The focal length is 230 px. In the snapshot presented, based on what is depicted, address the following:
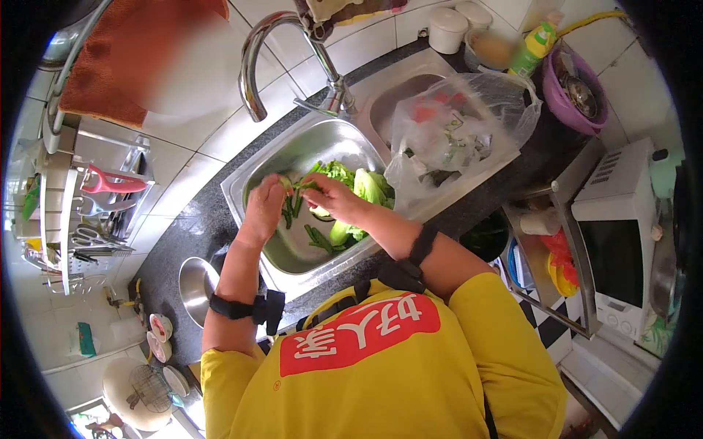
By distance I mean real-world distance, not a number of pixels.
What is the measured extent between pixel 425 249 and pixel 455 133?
11.93 inches

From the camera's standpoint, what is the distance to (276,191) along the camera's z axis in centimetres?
30.2

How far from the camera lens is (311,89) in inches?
20.71

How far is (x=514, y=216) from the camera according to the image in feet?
2.51

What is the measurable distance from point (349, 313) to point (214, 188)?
570mm

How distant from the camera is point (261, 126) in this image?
568 mm

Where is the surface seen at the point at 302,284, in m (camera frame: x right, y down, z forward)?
(-0.114, 0.166, 0.536)

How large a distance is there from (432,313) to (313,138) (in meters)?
0.56

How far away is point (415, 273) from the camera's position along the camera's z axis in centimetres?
30.8

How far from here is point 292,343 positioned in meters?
0.24

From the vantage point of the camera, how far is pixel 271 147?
1.865ft

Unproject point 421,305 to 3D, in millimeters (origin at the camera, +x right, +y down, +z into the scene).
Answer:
(83, 100, 234)

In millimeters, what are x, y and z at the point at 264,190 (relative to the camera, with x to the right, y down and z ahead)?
(-116, -38, 296)

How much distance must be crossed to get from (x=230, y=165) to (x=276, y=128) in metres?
0.18

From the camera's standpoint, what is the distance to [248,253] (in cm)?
27.8

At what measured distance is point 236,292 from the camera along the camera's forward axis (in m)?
0.27
